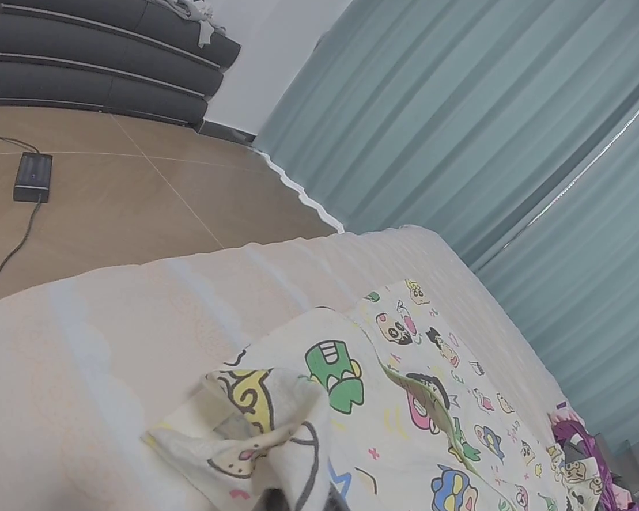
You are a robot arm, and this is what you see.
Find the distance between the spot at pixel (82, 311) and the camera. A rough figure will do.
~0.1m

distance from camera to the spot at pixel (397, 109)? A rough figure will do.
~1.7m

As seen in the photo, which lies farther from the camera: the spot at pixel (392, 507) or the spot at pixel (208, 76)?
the spot at pixel (208, 76)

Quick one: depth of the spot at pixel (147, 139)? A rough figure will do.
~1.3m

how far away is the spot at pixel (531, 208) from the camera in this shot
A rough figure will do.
~1.4m

